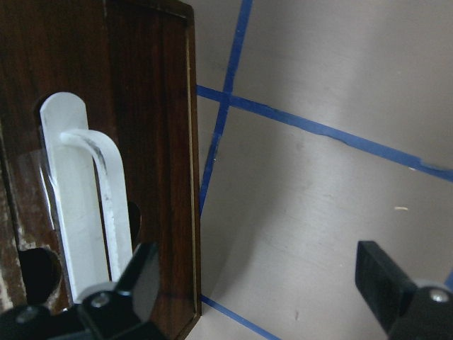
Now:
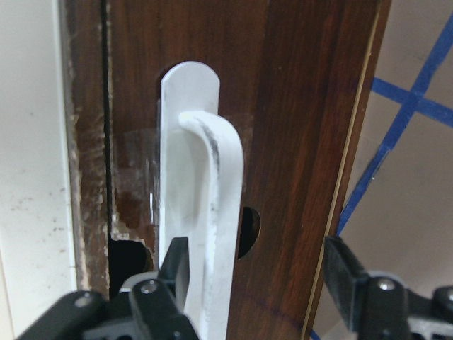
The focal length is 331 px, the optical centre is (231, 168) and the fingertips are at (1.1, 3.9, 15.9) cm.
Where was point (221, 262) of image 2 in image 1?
[122, 238]
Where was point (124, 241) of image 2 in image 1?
[32, 250]
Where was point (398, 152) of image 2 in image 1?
[226, 136]
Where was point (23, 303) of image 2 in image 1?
out of view
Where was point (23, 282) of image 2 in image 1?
out of view
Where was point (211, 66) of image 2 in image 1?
[76, 93]
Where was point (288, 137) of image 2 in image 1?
[145, 139]
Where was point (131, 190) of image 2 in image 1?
[30, 204]
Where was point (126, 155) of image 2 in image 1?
[21, 175]
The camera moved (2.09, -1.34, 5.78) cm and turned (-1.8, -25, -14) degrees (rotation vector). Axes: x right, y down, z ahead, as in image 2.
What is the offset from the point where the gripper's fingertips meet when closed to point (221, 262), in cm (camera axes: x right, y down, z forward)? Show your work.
In image 1: (122, 238)
Lens distortion: small
Without the rotation = (122, 238) rotated by (1.8, 25, 14) degrees = (258, 214)
Parallax in y = 214 - 262 = -48 px
Pixels from centre = 214 - 168 = 46 px
Depth = (focal length · move down - pixels from centre · move ahead) / parallax = (331 · (-1.34) - 46 · 5.78) / (-48) = (-443.54 - 265.88) / (-48) = -709.42 / (-48) = 14.8 cm
Right of the camera = (x - centre x) · depth / focal length = (221 - 231) · 14.8 / 331 = -0.4 cm
Down from the camera = (y - centre y) · depth / focal length = (262 - 168) · 14.8 / 331 = 4.2 cm
From the fingertips = (right, down, depth) - fingertips = (-0.4, 4.2, 14.8) - (1.1, 3.9, 15.9) = (-1.5, 0.3, -1.1) cm
Between the fingers? yes
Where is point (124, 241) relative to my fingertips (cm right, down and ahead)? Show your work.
In image 1: (32, 250)
Lens distortion: small
Without the rotation = (32, 250) rotated by (1.8, 25, 14) degrees = (185, 201)
Parallax in x = 185 - 124 = 61 px
Pixels from centre = 185 - 231 = -46 px
Depth = (focal length · move right - pixels from centre · move ahead) / parallax = (331 · 2.09 - (-46) · 5.78) / 61 = (691.79 - (-265.88)) / 61 = 957.67 / 61 = 15.7 cm
Right of the camera = (x - centre x) · depth / focal length = (124 - 231) · 15.7 / 331 = -5.1 cm
Down from the camera = (y - centre y) · depth / focal length = (241 - 168) · 15.7 / 331 = 3.5 cm
From the fingertips = (right, down, depth) - fingertips = (-5.1, 3.5, 15.7) - (1.1, 3.9, 15.9) = (-6.2, -0.4, -0.2) cm
Between the fingers? no
